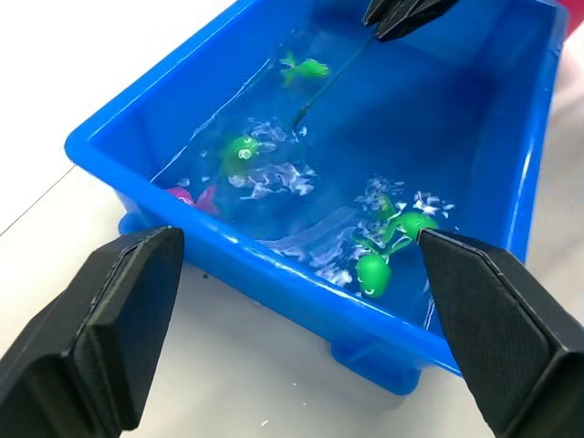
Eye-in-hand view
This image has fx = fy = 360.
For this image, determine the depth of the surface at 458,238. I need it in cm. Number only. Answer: 8
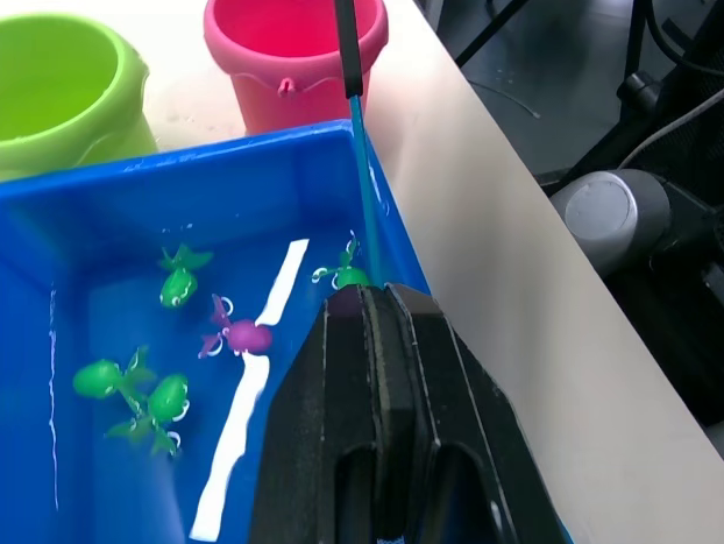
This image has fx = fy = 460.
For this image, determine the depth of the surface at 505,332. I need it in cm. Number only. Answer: 28
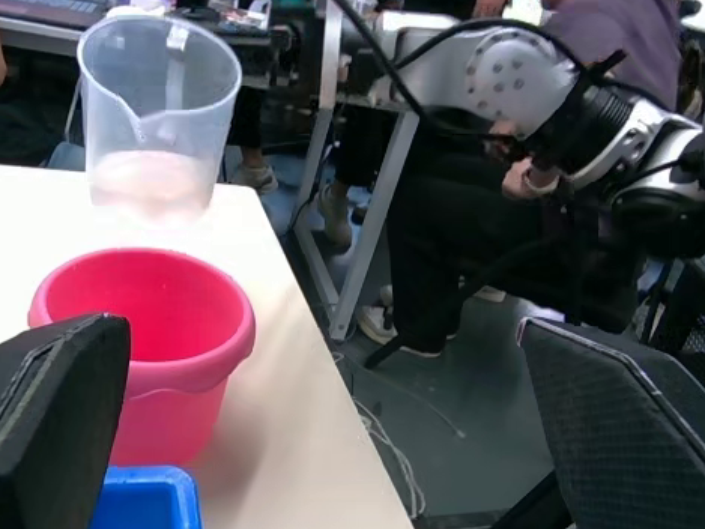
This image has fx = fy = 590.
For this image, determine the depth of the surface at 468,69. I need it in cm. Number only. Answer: 36
